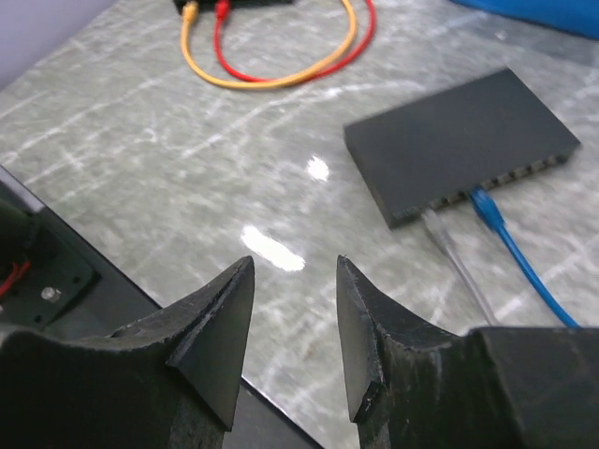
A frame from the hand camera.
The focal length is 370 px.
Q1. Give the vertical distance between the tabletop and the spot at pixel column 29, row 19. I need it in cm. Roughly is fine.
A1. 2

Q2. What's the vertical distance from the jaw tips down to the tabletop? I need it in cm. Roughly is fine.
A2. 13

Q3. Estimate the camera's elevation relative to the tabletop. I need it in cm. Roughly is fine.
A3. 27

